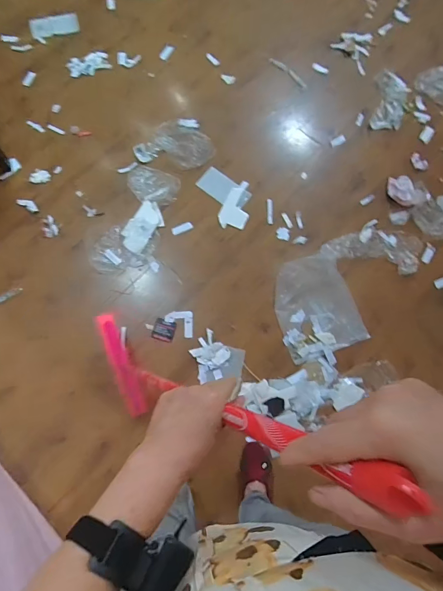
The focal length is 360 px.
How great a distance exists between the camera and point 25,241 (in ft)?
4.26

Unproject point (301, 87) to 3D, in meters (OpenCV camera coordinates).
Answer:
(0.339, -0.881, 1.523)

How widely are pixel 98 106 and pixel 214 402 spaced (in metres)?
1.57

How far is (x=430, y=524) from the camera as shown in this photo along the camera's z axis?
0.18 m

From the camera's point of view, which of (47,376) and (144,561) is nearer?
(144,561)

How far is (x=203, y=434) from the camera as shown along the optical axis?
35.0 cm

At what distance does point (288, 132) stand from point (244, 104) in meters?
0.30

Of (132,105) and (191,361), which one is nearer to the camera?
(191,361)

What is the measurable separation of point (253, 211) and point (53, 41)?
3.720 feet

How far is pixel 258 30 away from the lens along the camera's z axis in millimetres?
1561

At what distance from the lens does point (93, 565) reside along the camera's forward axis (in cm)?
27.1

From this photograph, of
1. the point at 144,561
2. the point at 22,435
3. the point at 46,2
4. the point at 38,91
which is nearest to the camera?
the point at 144,561

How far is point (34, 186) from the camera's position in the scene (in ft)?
4.42

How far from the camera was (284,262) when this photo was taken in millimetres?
1302

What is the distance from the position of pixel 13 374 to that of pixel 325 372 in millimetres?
1049

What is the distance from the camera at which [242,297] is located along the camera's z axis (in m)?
1.30

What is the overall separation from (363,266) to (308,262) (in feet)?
0.71

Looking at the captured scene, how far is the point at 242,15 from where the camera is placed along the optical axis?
60.62 inches

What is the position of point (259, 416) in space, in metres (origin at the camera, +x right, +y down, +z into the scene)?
(0.033, 0.105, 0.310)

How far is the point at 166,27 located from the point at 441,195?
4.415 feet

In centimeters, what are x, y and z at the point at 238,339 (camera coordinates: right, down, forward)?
(6.1, 15.3, 126.1)

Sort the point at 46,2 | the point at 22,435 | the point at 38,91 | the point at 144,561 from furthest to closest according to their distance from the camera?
the point at 46,2 > the point at 38,91 > the point at 22,435 > the point at 144,561

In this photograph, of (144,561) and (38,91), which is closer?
(144,561)
